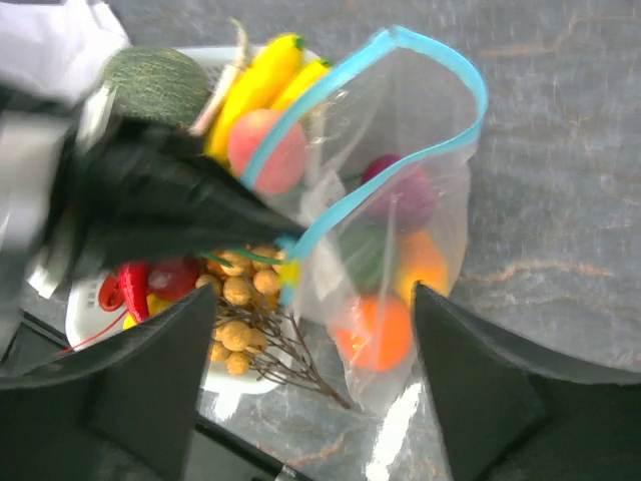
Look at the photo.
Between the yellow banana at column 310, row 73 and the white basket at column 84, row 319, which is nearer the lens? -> The yellow banana
